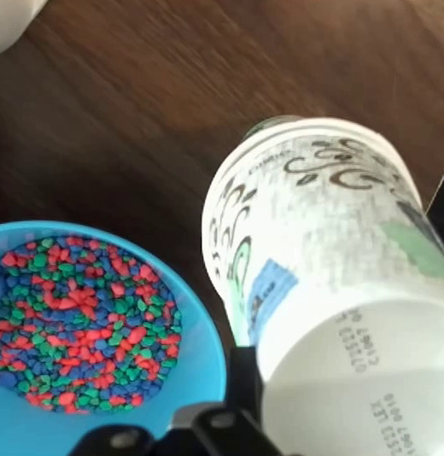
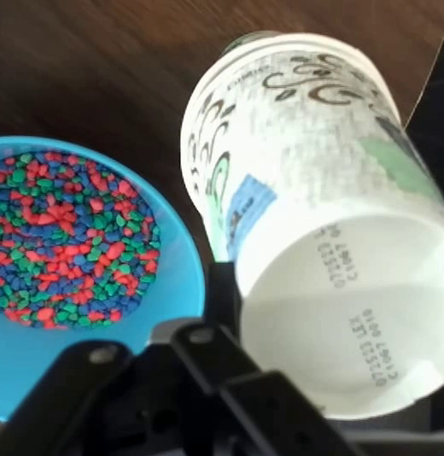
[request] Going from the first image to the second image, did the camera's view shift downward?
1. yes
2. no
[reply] 1.
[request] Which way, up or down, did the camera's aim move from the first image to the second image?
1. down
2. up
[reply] 1.
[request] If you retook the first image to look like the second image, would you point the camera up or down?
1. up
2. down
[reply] 2.
